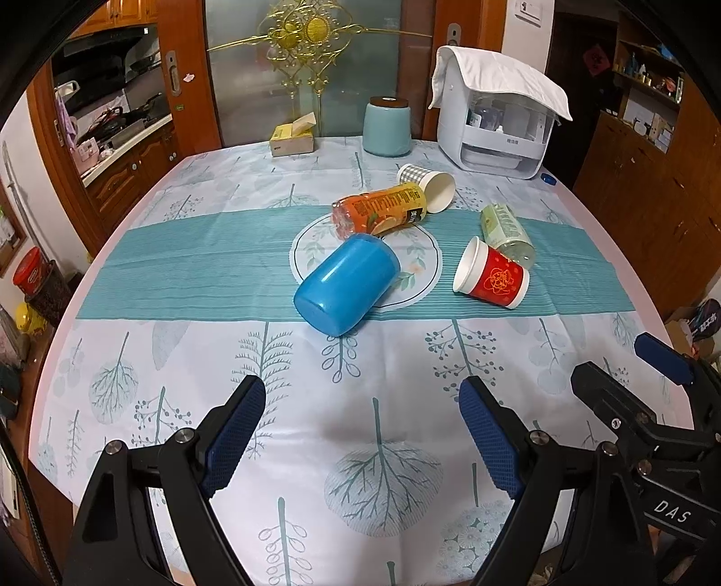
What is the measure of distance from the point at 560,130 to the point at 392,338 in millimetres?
2806

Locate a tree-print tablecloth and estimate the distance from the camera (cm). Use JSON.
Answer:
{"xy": [315, 405], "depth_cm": 23.7}

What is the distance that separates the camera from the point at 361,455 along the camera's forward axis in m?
0.210

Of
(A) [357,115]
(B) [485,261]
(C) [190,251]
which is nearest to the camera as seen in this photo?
(B) [485,261]

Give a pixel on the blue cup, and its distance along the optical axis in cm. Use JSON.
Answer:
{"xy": [348, 285], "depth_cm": 25.6}

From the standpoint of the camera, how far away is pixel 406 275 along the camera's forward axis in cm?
33.6

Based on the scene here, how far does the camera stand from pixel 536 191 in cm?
52.4

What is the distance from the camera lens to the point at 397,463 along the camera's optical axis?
0.673ft

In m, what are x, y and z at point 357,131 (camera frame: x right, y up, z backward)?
(-0.003, 0.503, -0.689)

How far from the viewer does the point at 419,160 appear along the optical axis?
55.8 cm

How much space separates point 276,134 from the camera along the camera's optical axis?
0.550 meters

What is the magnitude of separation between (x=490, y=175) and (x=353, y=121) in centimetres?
40.4

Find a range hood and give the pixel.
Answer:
[103,43]

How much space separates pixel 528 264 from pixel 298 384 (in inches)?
12.60

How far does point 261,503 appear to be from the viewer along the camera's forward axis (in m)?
0.178

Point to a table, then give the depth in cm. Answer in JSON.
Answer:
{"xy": [135, 342], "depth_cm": 26.2}

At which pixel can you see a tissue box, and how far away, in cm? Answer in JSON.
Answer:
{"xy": [293, 138], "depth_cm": 53.6}

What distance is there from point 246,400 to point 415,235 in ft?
1.126

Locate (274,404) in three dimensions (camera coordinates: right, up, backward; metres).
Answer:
(-0.077, -0.090, -0.235)

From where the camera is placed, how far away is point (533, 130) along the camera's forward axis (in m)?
0.448

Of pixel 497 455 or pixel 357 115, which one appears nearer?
pixel 497 455

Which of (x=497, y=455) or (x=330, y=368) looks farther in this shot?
(x=330, y=368)
